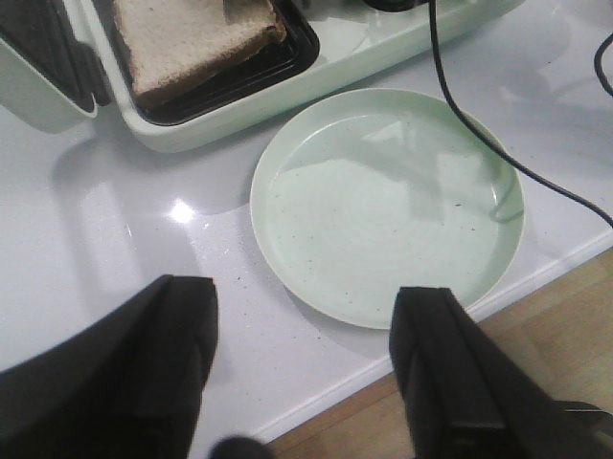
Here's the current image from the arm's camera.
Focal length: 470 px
Q1. How far away does point <45, 80> sit from the point where this was shot in meters?
A1. Point <45, 80> sits about 0.240 m away.

Q2. From where this photo was taken, how far away is point <447, 177> in meters?
A2. I'd say 0.345 m.

Q3. What's the distance to point <322, 202> from the camera position in meters?
A3. About 0.344 m.

Q4. Can you measure point <45, 80> to point <322, 202> in meters?
A4. That's roughly 0.187 m.

Q5. I want to know how far point <342, 178> is from the camera. Report lengths in meters.
A5. 0.352 m from the camera.

